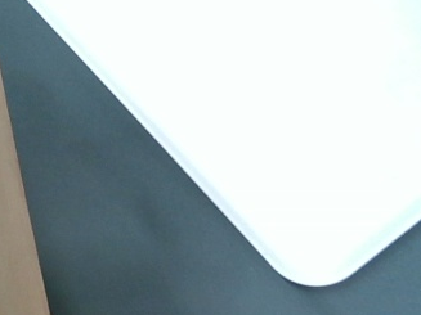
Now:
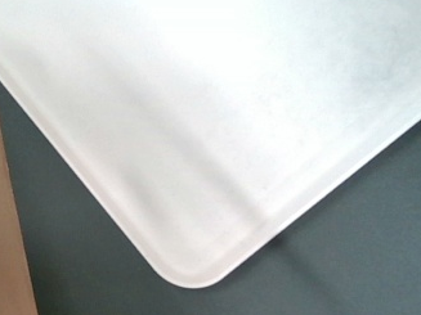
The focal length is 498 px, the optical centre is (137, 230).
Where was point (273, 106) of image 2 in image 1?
[403, 92]
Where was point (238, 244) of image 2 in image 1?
[367, 239]
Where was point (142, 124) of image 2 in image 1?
[257, 118]
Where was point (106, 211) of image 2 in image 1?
[217, 211]
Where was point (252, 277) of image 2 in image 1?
[384, 272]
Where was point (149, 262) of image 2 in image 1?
[269, 262]
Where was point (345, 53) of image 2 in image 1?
out of view
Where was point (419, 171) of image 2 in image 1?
out of view
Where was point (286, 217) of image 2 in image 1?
out of view
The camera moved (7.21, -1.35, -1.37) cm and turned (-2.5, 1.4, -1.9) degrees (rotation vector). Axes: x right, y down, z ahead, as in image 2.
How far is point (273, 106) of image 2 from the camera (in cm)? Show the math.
In image 1: (403, 92)
Lens distortion: small
Without the rotation = (403, 92) rotated by (2.5, -1.4, 1.9) degrees = (396, 79)
Parallax in x = 396 − 273 = 123 px
Pixels from centre = 396 − 137 = 259 px
Depth = (focal length × move right − pixels from centre × move ahead) ÷ parallax = (498 × 7.21 − 259 × (-1.37)) ÷ 123 = (3590.58 − (-354.83)) ÷ 123 = 3945.41 ÷ 123 = 32.1 cm
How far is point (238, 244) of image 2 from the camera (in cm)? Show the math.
In image 1: (367, 239)
Lens distortion: small
Without the rotation = (367, 239) rotated by (2.5, -1.4, 1.9) degrees = (352, 225)
Parallax in x = 352 − 238 = 114 px
Pixels from centre = 352 − 137 = 215 px
Depth = (focal length × move right − pixels from centre × move ahead) ÷ parallax = (498 × 7.21 − 215 × (-1.37)) ÷ 114 = (3590.58 − (-294.55)) ÷ 114 = 3885.13 ÷ 114 = 34.1 cm
